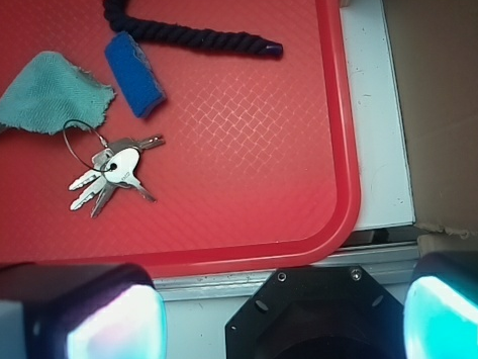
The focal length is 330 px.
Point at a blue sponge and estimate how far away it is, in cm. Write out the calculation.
Location: (144, 93)
Edges: (115, 36), (151, 109)
Apparent size = sqrt((151 - 115)^2 + (109 - 36)^2) = 81 px
Real size: about 7.2 cm
Distance from the camera = focal length * real size / apparent size = 330 * 7.2 / 81 = 29.3 cm
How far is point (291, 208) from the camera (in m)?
0.288
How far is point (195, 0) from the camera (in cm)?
30.4
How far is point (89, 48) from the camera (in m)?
0.303
